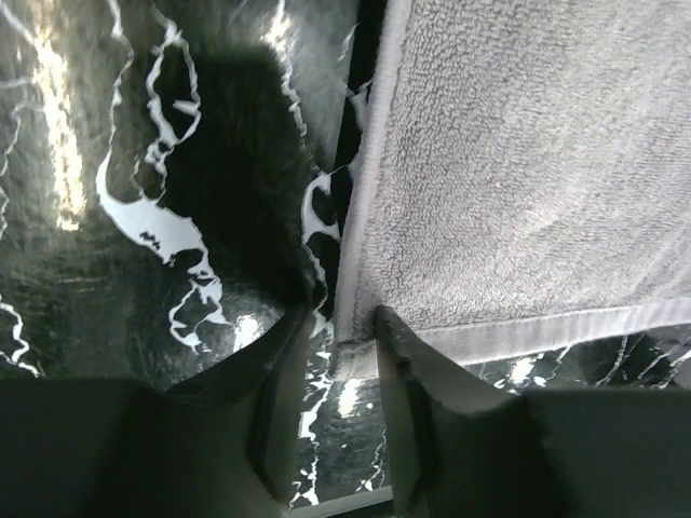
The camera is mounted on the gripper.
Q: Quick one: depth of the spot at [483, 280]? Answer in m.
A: It's 0.165 meters away.
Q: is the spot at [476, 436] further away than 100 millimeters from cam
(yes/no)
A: no
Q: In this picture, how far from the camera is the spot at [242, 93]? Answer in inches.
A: Around 4.1 inches.
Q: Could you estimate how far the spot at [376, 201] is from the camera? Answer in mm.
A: It's 129 millimeters away.
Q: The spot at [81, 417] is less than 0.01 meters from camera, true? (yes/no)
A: no
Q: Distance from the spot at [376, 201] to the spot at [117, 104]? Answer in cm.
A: About 7.2 centimeters apart.
